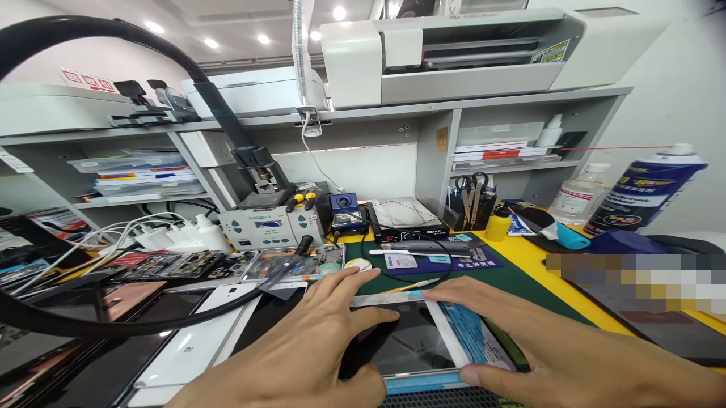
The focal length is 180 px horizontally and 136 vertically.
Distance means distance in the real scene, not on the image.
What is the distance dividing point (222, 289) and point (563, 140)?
0.82 m

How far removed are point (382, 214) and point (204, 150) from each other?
0.41m

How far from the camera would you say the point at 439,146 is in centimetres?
41.1

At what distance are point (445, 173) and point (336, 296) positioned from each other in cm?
38.1

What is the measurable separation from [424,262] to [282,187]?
35.7 cm

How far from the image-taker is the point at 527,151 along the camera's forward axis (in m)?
0.38

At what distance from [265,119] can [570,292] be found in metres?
0.61

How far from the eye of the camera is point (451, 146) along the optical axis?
37.5 centimetres

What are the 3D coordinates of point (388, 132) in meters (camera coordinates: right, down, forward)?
(0.080, -0.270, 0.516)

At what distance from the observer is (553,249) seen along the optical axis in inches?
13.36

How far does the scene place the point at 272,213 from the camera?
352mm

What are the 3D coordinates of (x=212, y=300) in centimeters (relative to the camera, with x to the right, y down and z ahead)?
(-22.6, 19.6, 27.7)

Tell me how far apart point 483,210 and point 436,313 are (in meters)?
0.32

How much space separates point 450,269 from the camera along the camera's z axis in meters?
0.30

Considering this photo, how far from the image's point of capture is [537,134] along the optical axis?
0.38 metres

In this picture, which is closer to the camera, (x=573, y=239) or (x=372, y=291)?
(x=372, y=291)

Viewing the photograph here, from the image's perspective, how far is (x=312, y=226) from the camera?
37.0 centimetres

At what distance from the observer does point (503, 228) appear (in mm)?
374

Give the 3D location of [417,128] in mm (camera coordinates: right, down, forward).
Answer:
(159, -278, 505)
